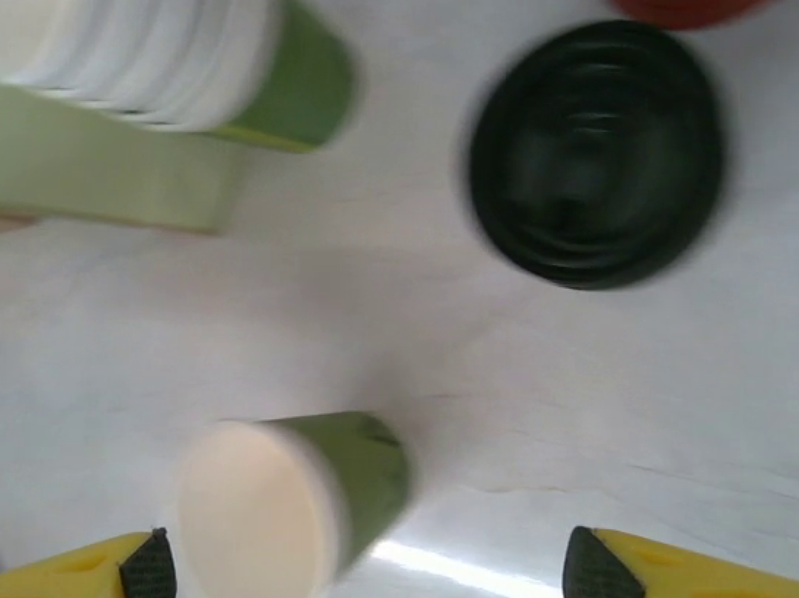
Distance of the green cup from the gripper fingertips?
12.8 cm
